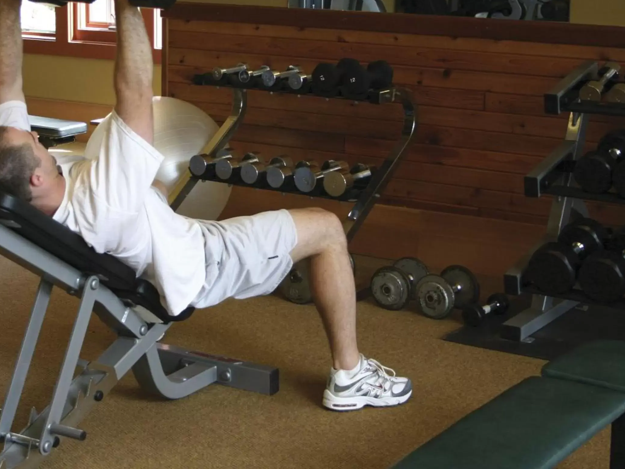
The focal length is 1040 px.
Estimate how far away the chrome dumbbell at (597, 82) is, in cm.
318.2
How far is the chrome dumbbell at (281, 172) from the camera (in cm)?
364.8
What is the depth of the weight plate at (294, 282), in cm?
358.4
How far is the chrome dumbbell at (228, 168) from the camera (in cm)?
373.0
